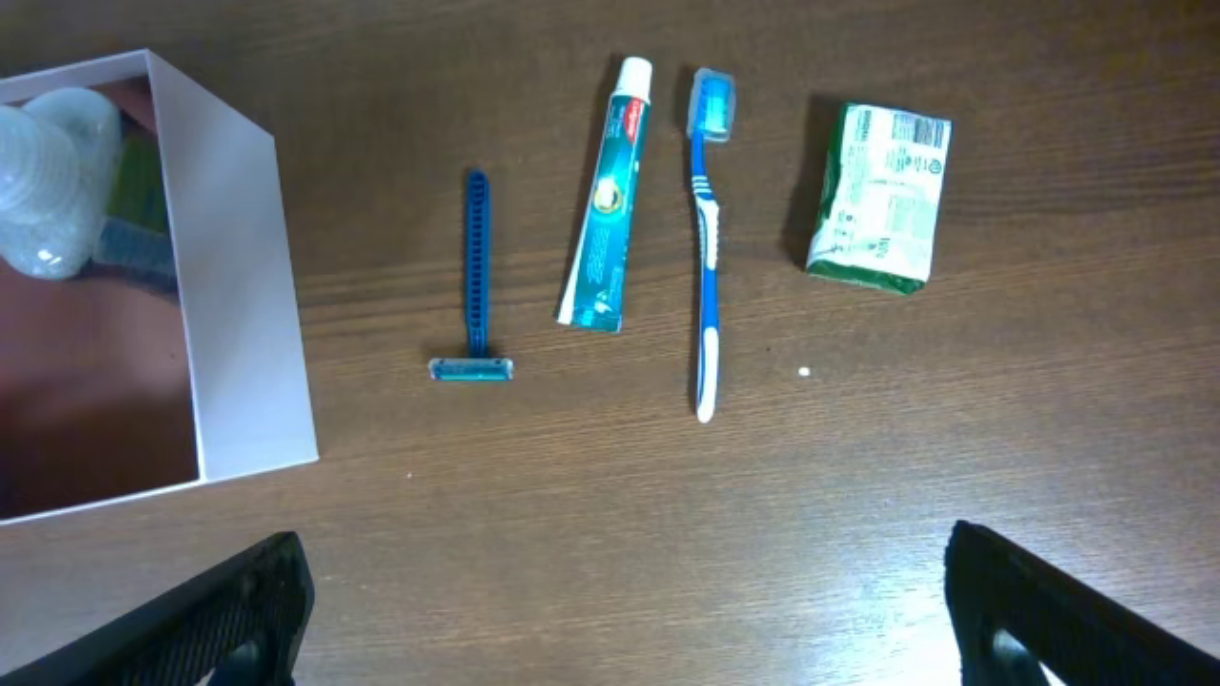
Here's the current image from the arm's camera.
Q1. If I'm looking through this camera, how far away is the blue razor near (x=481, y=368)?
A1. 326 mm.

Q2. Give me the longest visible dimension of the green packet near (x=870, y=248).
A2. 88 mm.

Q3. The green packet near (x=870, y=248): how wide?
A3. 55 mm.

